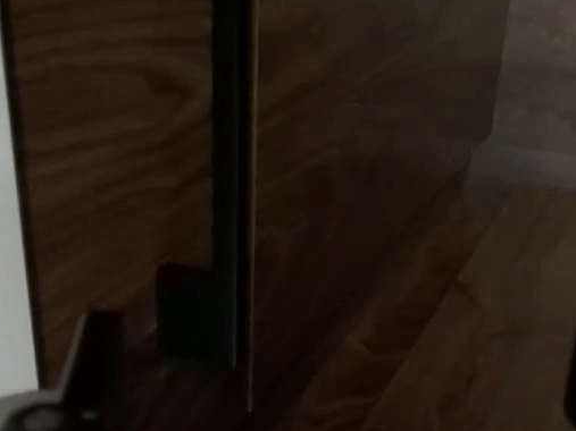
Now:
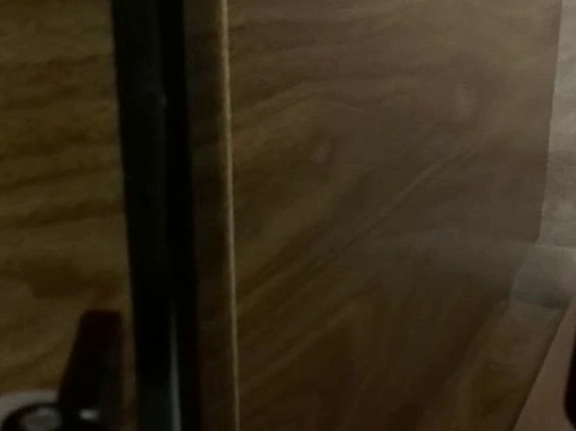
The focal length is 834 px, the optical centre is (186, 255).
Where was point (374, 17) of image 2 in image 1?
out of view
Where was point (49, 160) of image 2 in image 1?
[160, 5]
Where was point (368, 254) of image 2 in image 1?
[345, 115]
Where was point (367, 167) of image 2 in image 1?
[347, 45]
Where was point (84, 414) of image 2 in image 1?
on the gripper
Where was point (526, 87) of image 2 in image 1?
out of view
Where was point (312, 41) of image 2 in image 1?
out of view
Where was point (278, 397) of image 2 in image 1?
[279, 206]
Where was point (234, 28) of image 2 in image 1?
out of view
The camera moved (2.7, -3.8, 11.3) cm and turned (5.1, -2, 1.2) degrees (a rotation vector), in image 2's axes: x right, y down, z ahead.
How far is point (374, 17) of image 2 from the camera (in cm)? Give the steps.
In image 1: out of view, so can't triangulate
Depth by eye ≈ 31.5 cm
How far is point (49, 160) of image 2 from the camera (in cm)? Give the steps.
In image 1: (160, 5)
Lens distortion: small
Without the rotation = (160, 5) rotated by (-5.1, 2, -1.2) degrees = (185, 84)
Disparity in x = 185 - 49 = 136 px
Pixels from centre = 185 - 186 = -1 px
Depth = (focal length · move right - pixels from centre · move ahead) / disparity = (834 · 2.7 - (-1) · 11.3) / 136 = (2251.8 - (-11.3)) / 136 = 2263.1 / 136 = 16.6 cm
